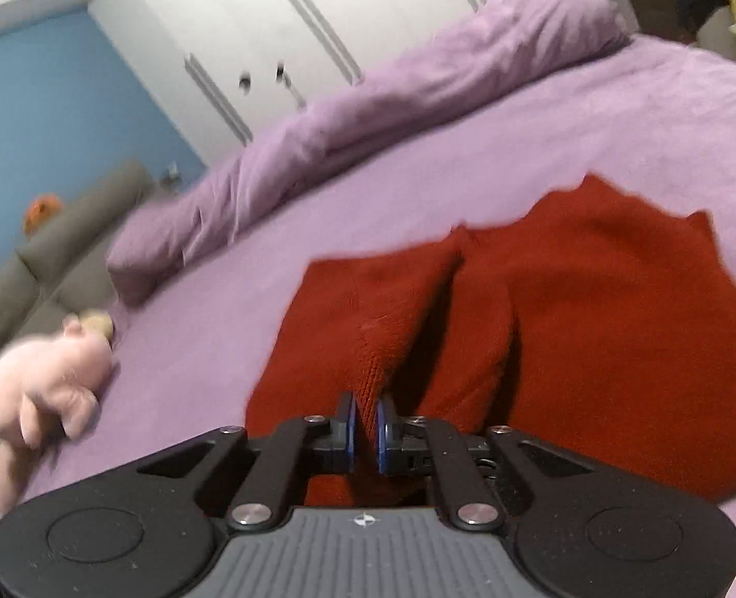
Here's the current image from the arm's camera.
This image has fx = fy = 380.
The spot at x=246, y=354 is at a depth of 16.8 inches.
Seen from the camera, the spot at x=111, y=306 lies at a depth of 46.1 inches.
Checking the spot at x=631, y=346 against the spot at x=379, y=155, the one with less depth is the spot at x=631, y=346.
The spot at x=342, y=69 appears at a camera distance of 72.3 inches.
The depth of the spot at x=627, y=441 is 4.4 inches.
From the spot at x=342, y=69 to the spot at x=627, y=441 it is 85.8 inches.
